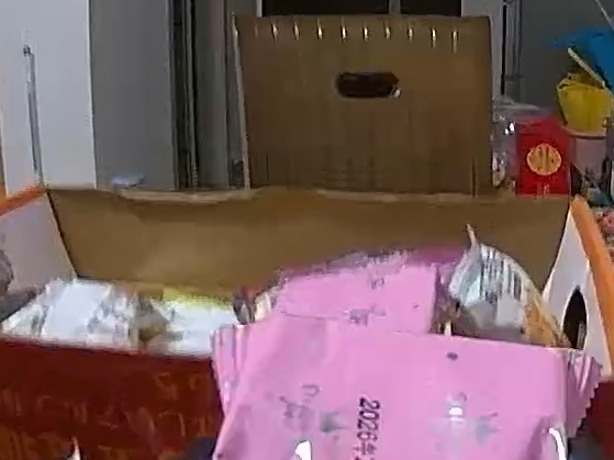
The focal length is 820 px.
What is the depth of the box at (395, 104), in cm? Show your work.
True size ≈ 37.2 cm
Endpoints: (241, 106), (489, 104)
Apparent size = √((489 − 241)² + (106 − 104)²) = 248 px
Depth = focal length × true size ÷ apparent size = 820 × 37.2 ÷ 248 = 123.0 cm
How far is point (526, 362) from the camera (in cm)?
14.4
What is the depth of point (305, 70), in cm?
118.7
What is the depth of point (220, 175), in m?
4.254
